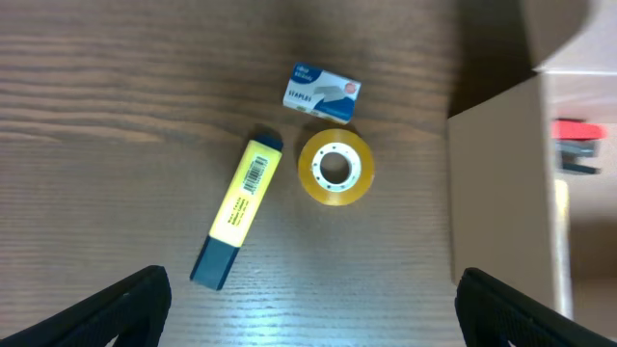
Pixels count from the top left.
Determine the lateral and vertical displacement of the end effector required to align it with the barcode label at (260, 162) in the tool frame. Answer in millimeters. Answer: To line the gripper up with the barcode label at (260, 162) in its own frame, it should move 36 millimeters to the left and 20 millimeters down.
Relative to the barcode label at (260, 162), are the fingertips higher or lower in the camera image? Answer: The fingertips are lower in the camera image.
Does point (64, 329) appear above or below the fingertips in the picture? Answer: Point (64, 329) appears below the fingertips in the picture.
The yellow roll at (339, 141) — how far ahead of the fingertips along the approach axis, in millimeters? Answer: Only counting the approach direction, the yellow roll at (339, 141) is forward of the fingertip plane by 143 millimeters.
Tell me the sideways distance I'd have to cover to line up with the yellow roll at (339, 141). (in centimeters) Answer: Laterally, the yellow roll at (339, 141) lies away from the gripper tips by 2.1 centimeters to the right.
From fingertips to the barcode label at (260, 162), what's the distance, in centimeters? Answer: The gap between the jaw tips and the barcode label at (260, 162) is about 14.2 centimeters.
